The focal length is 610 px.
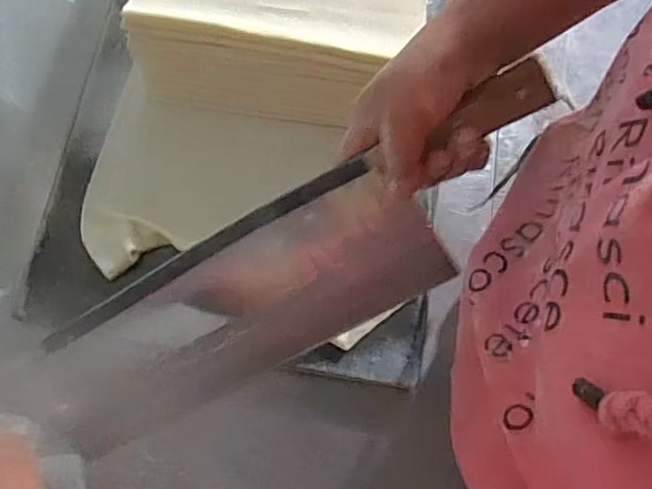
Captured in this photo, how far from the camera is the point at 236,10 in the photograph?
1.762 feet

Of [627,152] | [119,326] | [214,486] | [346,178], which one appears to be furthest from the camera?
[214,486]

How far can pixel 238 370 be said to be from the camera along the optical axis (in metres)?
0.462

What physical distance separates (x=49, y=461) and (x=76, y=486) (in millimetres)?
31

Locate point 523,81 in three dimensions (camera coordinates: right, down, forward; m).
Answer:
(0.120, -0.099, 0.373)

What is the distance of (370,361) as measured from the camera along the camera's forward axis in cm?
52.5

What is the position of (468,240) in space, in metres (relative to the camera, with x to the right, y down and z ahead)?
(0.139, -0.004, 0.596)

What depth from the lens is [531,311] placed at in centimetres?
34.2

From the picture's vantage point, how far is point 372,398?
1.775ft

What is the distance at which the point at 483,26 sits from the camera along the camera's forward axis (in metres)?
0.360

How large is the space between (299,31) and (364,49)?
58 millimetres

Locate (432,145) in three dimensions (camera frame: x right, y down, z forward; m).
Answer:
(0.065, -0.061, 0.377)

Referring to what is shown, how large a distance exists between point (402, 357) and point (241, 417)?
0.148m

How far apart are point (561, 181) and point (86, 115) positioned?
0.462 m

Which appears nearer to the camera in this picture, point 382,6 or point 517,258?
point 517,258

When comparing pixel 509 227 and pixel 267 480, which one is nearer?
pixel 509 227

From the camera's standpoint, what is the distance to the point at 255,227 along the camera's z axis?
0.418 m

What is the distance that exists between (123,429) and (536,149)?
389 millimetres

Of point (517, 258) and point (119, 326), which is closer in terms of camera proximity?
point (517, 258)

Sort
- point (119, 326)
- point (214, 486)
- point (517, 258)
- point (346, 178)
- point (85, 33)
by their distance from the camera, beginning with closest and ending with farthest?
1. point (517, 258)
2. point (346, 178)
3. point (119, 326)
4. point (214, 486)
5. point (85, 33)

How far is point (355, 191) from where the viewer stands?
0.409 meters

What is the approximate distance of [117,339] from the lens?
0.467 metres

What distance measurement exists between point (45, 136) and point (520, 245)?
486 millimetres
